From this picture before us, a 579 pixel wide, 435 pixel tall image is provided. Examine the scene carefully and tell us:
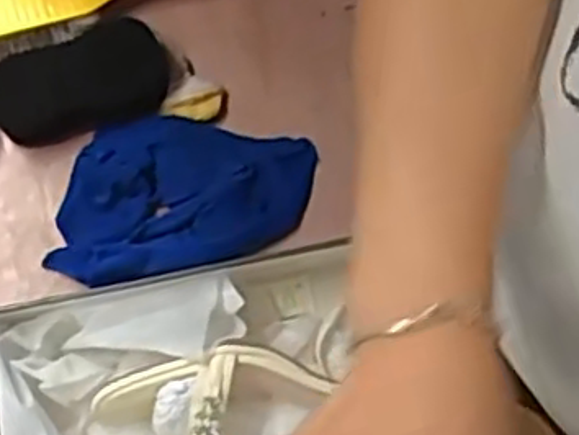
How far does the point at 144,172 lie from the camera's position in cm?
65.9

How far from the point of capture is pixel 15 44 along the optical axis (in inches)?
26.65

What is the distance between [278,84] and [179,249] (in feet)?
0.49

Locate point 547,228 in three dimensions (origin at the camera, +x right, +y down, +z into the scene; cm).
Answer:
(11.1, 0.5, 42.0)

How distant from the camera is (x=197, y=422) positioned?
56.6cm

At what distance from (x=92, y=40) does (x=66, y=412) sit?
0.25m

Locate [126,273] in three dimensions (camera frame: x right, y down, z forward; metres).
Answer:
(-0.112, 0.039, 0.654)

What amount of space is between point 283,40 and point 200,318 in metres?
0.23

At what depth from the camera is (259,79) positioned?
71.3 centimetres

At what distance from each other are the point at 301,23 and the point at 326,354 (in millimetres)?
245

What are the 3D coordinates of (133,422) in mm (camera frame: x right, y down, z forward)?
(-102, 134, 619)

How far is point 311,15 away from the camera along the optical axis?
0.71 m

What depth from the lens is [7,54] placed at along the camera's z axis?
2.233 feet

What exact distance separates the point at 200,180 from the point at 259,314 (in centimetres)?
10.1

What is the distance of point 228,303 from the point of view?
593mm

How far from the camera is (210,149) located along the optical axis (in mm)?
671

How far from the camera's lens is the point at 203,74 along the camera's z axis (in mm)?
712
